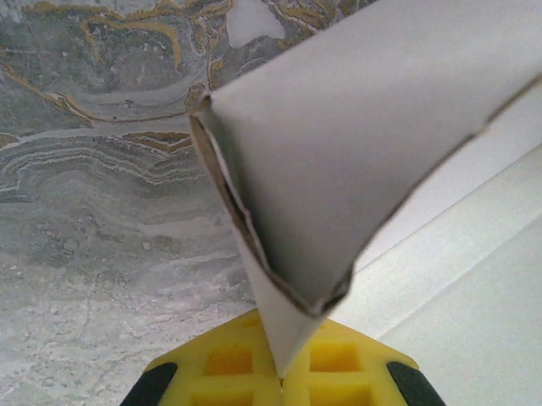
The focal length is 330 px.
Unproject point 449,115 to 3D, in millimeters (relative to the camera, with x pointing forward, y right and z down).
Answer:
(136, 72, -36)

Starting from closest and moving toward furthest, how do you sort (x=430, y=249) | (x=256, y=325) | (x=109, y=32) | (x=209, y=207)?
1. (x=256, y=325)
2. (x=109, y=32)
3. (x=209, y=207)
4. (x=430, y=249)

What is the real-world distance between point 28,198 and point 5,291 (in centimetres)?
3.2

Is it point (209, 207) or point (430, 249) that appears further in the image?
point (430, 249)

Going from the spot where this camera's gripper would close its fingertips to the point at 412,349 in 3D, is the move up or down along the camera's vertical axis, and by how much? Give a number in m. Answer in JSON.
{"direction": "down", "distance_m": 0.039}

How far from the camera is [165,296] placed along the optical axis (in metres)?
0.13

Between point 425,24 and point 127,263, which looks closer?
point 127,263

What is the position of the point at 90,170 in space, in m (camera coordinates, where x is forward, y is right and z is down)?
(0.110, -0.061, -0.011)

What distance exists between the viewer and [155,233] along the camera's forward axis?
0.12 m

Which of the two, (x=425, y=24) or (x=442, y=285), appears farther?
(x=442, y=285)

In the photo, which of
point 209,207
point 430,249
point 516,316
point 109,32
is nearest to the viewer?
point 109,32

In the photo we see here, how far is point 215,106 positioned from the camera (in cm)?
11.6

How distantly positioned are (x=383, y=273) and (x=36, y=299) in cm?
13.9

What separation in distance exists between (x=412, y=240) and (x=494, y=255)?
0.184ft

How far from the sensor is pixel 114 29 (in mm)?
104

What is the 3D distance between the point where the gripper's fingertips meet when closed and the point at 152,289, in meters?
0.06

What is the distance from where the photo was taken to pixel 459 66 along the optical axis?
0.467 feet

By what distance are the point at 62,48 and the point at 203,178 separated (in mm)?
59

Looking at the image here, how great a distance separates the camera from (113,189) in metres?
0.11

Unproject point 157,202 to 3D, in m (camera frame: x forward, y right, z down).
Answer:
(0.120, -0.042, 0.000)

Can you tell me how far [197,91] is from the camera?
0.12 meters

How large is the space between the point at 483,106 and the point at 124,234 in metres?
0.16

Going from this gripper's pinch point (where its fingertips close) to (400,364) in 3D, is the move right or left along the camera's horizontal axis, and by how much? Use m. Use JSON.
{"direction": "right", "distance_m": 0.022}

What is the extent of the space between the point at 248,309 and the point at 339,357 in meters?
0.08

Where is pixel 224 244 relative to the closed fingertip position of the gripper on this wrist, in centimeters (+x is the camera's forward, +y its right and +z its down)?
(3.9, -2.1, -1.9)

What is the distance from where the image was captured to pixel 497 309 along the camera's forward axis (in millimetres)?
182

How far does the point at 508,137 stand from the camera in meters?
0.16
